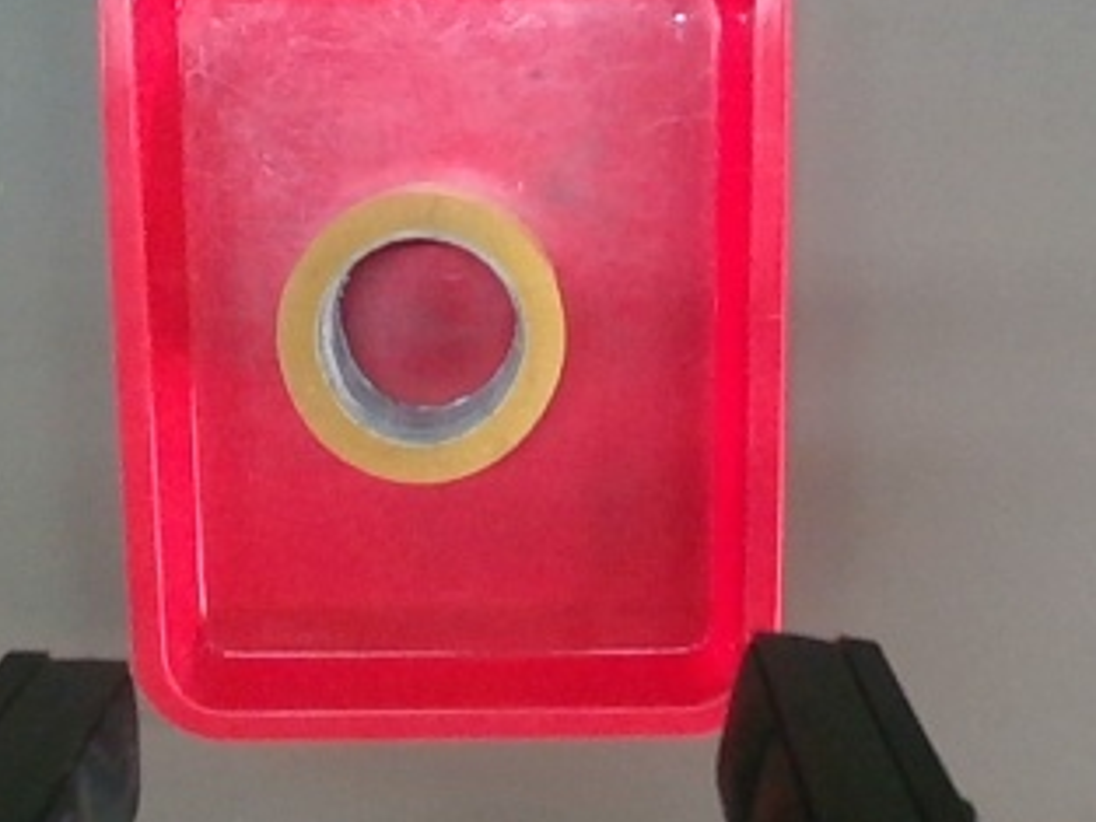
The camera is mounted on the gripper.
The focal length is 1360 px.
Q: If you need the shorter item, which of the red tray at (x=453, y=183) or the tape should you not choose?
A: the red tray
Q: Would recording the width of the red tray at (x=453, y=183) in place of the width of the tape overestimate or underestimate the true width of the tape?
A: overestimate
